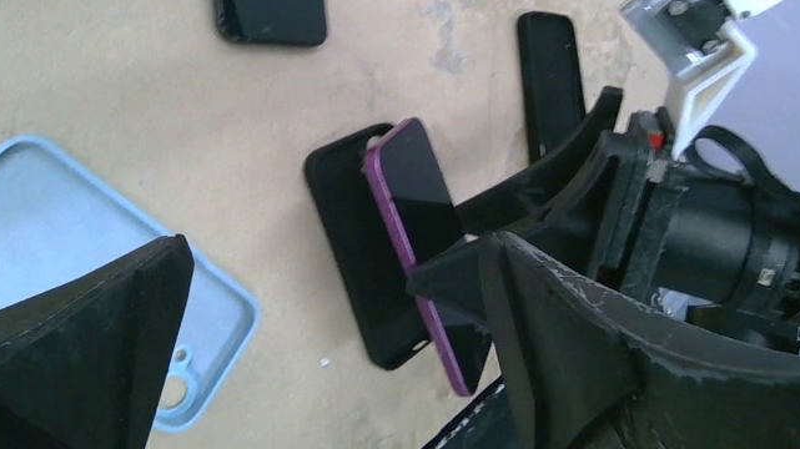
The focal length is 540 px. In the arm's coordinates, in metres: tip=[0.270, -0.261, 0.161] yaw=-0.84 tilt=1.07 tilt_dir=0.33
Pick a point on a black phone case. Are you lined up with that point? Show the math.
Black phone case: pixel (395, 336)
Spot straight below the gripper: (169, 230)
Gap right in the image ≈ 0.149 m
Gap up in the image ≈ -0.070 m
Image right, in the arm's axes = (cos(yaw), sin(yaw)) = (cos(-0.84), sin(-0.84)) = (0.667, -0.745)
Image up, in the arm's axes = (-sin(yaw), cos(yaw)) = (0.745, 0.667)
Move = gap right * image right + gap up * image up = 0.149 * (0.667, -0.745) + (-0.070) * (0.745, 0.667) = (0.047, -0.158) m
Target = tip + move = (0.270, -0.261) + (0.047, -0.158) = (0.317, -0.419) m
Length of the move = sqrt(0.047^2 + (-0.158)^2) = 0.165 m
Lined up (within 0.02 m)? 0.165 >= 0.02, so no
